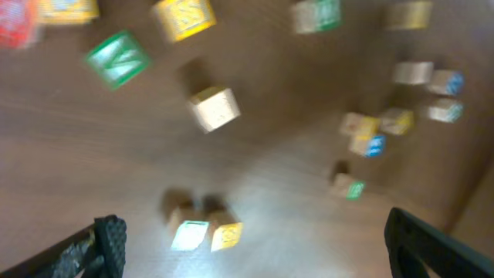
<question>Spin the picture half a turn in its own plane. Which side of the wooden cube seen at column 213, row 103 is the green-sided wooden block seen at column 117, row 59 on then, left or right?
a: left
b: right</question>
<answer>b</answer>
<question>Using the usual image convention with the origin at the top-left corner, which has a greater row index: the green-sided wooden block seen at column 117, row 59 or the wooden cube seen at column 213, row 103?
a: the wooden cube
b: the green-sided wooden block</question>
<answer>a</answer>
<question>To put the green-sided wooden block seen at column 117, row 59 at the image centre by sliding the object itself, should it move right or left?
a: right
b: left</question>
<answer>a</answer>
